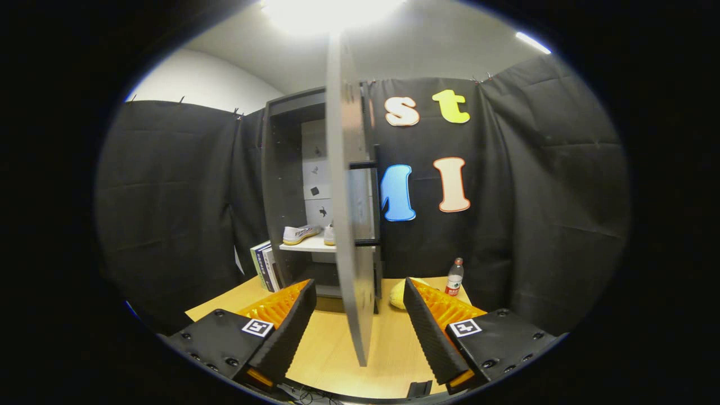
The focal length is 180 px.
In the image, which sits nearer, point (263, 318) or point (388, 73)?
point (263, 318)

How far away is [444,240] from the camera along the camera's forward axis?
848 millimetres

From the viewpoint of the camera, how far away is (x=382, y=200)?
863 millimetres

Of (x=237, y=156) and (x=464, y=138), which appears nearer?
(x=464, y=138)

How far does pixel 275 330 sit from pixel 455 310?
10.6 cm

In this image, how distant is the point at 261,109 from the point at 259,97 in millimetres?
1008

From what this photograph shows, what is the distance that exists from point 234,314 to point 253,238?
1.197m

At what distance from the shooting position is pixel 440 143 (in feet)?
2.667

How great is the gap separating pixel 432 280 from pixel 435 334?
844mm

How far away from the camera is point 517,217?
0.647 m

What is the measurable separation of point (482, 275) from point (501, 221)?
13.85 inches

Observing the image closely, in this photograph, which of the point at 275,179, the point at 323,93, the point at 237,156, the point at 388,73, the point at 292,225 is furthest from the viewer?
the point at 237,156

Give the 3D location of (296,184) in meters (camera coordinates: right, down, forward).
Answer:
(-0.301, -0.127, 0.767)

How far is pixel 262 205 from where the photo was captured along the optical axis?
1020 mm

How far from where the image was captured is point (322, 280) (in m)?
0.674

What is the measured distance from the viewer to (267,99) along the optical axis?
5.483 feet

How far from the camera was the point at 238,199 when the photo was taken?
1.043 m

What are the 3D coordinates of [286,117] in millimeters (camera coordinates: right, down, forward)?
(-301, -403, 575)

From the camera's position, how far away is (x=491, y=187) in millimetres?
762

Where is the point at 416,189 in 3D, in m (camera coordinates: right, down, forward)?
(0.245, -0.109, 0.850)

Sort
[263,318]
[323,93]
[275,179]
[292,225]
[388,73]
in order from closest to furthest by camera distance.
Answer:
[263,318], [323,93], [275,179], [292,225], [388,73]

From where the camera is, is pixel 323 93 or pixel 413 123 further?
pixel 413 123

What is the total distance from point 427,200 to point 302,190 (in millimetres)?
596
